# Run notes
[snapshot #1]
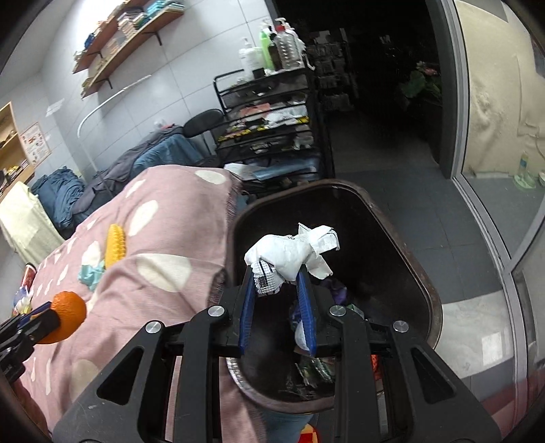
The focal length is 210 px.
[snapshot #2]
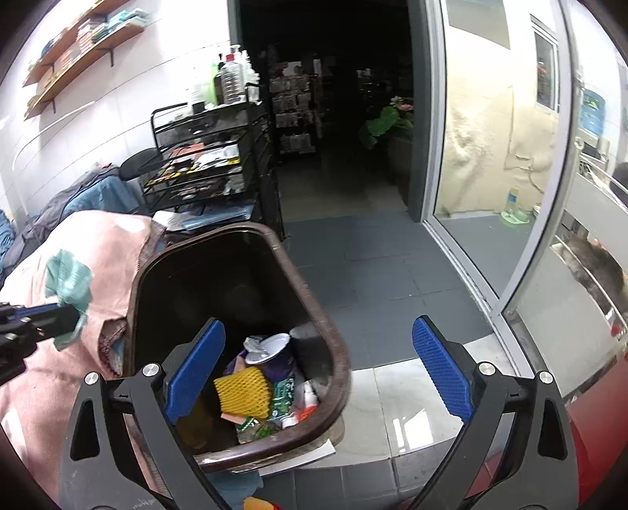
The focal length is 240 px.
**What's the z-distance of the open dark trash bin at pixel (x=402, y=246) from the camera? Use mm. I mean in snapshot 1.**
I'd estimate 204 mm.

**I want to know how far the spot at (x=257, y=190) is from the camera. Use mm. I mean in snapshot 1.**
Around 722 mm.

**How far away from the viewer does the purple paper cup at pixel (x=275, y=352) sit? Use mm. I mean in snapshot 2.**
I'd say 395 mm.

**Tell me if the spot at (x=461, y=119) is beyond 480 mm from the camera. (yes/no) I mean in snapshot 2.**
Yes

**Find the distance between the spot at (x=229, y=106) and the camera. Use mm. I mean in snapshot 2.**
The camera is 596 mm from the spot at (x=229, y=106).

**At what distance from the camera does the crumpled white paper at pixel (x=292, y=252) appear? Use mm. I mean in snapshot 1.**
Approximately 118 mm.

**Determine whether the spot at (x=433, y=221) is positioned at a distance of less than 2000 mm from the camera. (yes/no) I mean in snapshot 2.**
Yes

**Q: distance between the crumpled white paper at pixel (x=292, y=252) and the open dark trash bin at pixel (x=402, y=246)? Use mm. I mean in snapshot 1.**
The distance is about 158 mm.

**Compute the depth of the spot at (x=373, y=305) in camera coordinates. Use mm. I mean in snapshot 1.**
Roughly 333 mm from the viewpoint.

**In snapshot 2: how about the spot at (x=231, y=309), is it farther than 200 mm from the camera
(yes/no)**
Yes

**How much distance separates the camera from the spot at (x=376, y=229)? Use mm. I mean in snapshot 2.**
Around 1500 mm.

